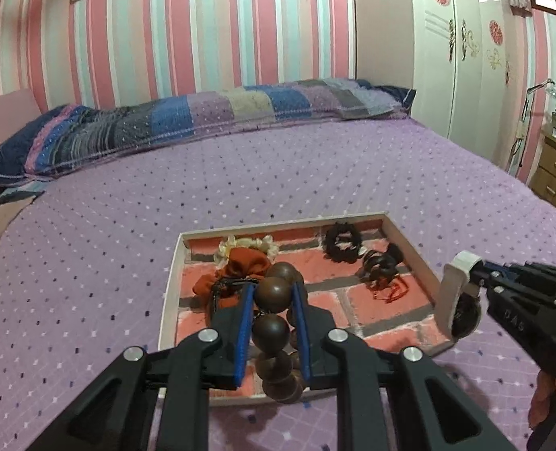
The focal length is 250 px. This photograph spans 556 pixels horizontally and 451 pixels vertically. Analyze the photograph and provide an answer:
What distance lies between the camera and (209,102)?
87.9 centimetres

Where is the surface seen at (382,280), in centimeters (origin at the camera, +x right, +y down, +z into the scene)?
(13.4, 7.1, 29.2)

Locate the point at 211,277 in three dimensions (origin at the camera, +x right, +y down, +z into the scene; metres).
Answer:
(-0.077, 0.061, 0.276)

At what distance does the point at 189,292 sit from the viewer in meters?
0.30

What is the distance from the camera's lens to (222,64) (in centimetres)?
125.9

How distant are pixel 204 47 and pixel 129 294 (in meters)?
1.48

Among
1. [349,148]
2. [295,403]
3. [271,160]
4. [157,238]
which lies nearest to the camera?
[295,403]

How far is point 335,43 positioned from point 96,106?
1645 mm

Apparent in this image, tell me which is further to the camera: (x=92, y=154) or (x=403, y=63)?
(x=403, y=63)

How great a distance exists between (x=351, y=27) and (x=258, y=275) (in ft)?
6.08

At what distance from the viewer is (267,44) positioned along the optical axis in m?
1.25

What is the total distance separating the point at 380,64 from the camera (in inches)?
48.02

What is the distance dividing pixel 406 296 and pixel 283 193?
30.8 cm

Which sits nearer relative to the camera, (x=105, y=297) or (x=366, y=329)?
(x=366, y=329)

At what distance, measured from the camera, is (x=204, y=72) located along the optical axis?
1.26m

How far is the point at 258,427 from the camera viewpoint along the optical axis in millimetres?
167

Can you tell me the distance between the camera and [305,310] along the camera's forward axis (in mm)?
91

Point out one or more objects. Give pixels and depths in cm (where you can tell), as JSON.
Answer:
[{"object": "red cord", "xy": [392, 294]}, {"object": "watch", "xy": [452, 298], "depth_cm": 15.6}]
